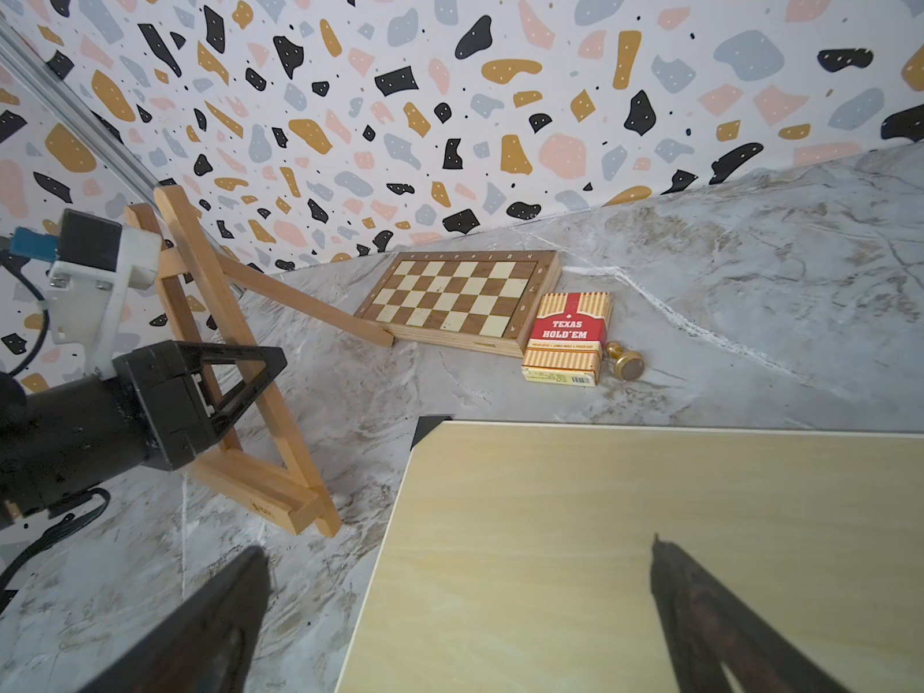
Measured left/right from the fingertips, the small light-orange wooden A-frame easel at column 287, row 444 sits 139 millimetres to the left.
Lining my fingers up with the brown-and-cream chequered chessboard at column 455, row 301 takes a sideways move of 10 millimetres to the left.
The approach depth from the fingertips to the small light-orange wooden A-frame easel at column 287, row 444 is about 178 millimetres.
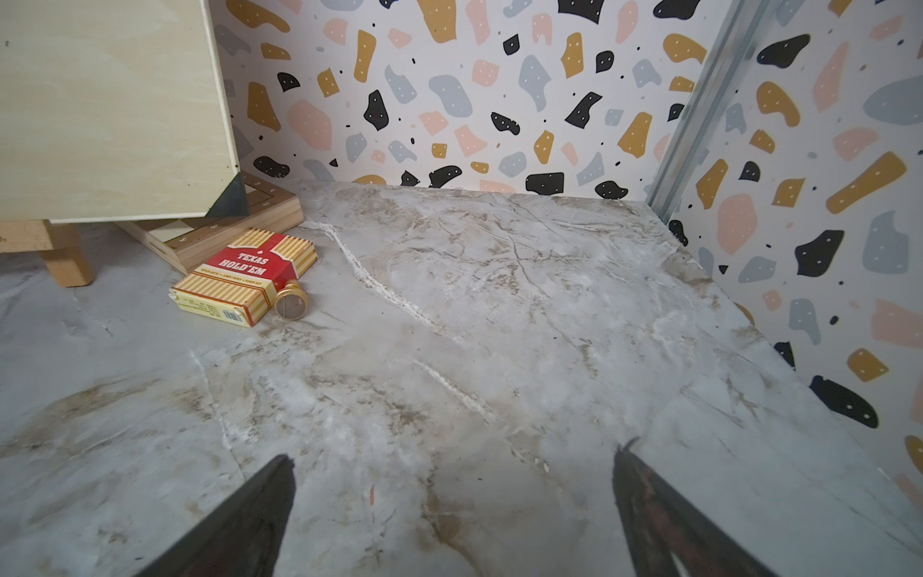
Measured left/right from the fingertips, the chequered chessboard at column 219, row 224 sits 217 millimetres to the left.
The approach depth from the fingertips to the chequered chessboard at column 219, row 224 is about 222 millimetres.
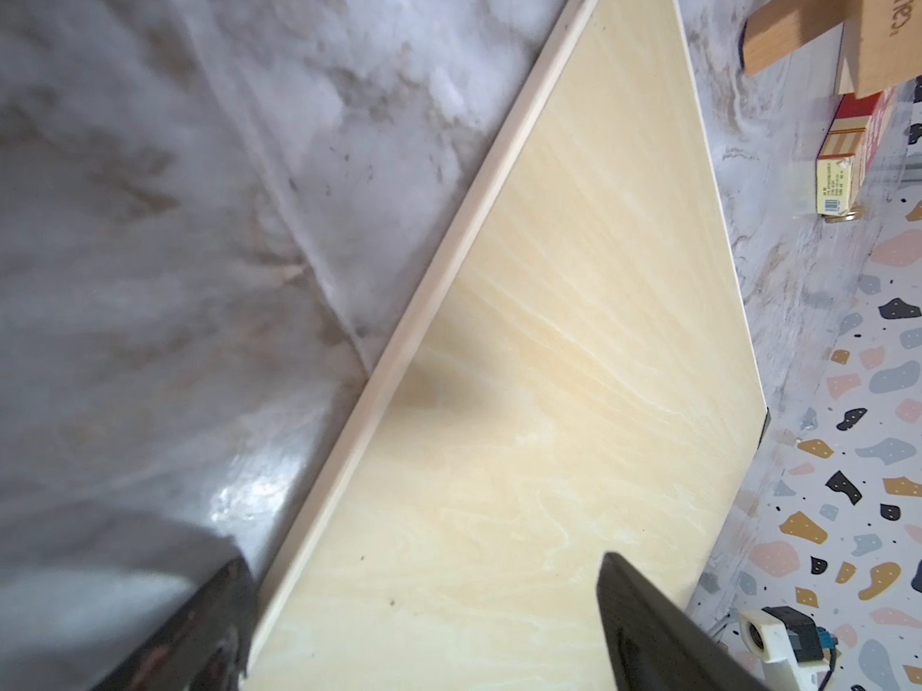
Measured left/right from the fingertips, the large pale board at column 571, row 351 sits 57 millimetres to the right.
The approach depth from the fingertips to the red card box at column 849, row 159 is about 250 millimetres.
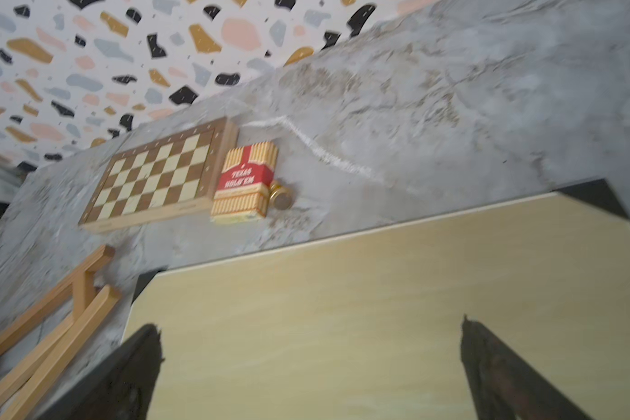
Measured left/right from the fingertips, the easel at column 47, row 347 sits 318 millimetres to the left.
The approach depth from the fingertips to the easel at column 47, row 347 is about 171 millimetres.
